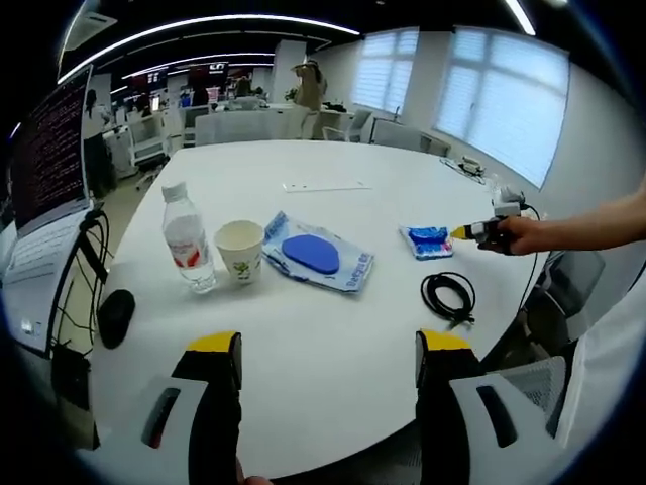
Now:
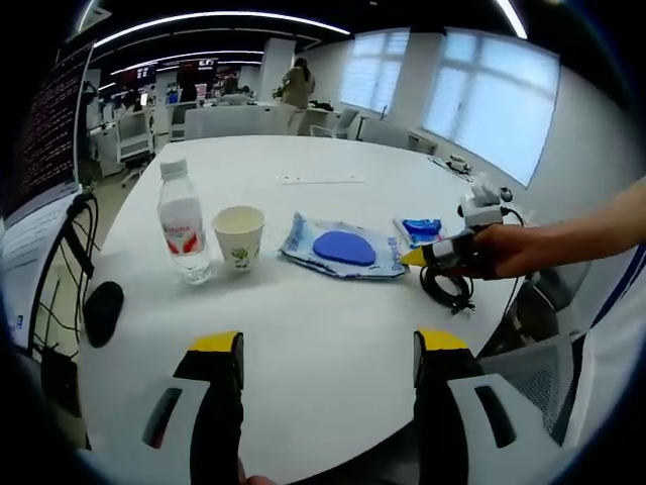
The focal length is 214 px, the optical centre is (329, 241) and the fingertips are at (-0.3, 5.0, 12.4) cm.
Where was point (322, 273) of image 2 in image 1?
[323, 285]
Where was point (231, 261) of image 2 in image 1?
[234, 273]
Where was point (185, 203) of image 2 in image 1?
[187, 220]
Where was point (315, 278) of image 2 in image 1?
[316, 290]
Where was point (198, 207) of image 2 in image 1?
[200, 224]
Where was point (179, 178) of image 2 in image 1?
[180, 199]
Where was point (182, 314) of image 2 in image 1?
[188, 321]
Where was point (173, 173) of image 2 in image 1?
[173, 196]
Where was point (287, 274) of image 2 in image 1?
[289, 285]
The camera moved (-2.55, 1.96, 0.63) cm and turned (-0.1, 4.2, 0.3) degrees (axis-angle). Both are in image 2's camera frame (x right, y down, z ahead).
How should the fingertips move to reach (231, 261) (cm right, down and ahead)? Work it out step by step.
Same point in image 1: (234, 273)
Lens distortion: too large to triangulate
Depth ≈ 27.3 cm
Right of the camera ≈ -13.5 cm
Down from the camera ≈ 2.7 cm
Offset = (right, down, depth) − fingertips = (-13.5, 2.7, 27.3) − (-0.3, 5.0, 12.4) = (-13.2, -2.3, 14.9) cm
Between the fingers? no
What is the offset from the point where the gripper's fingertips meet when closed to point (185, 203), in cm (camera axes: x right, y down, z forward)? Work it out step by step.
Same point in image 1: (187, 220)
Lens distortion: significant, but it mostly cancels in the depth
Without the rotation = (187, 220) rotated by (0.1, -4.2, -0.3) degrees = (163, 219)
Disparity in x = 163 − 185 = -22 px
Pixels from centre = 163 − 329 = -166 px
Depth = (focal length × move right − pixels from centre × move ahead) / disparity = (214 × (-2.55) − (-166) × 0.63) / (-22) = (-545.7 − (-104.58)) / (-22) = -441.12 / (-22) = 20.1 cm
Right of the camera ≈ -16.4 cm
Down from the camera ≈ -4.3 cm
Offset = (right, down, depth) − fingertips = (-16.4, -4.3, 20.1) − (-0.3, 5.0, 12.4) = (-16.1, -9.3, 7.7) cm
Between the fingers? no
